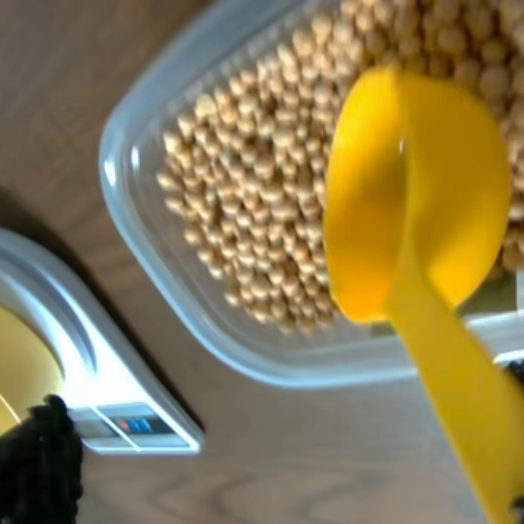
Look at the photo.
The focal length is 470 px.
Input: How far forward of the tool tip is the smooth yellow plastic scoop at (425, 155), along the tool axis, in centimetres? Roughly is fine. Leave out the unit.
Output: 3
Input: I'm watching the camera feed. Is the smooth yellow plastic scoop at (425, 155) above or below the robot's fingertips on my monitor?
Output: above
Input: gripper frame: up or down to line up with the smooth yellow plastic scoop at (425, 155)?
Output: up
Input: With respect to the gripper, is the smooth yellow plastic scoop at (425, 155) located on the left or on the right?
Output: right
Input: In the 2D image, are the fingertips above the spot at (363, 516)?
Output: yes
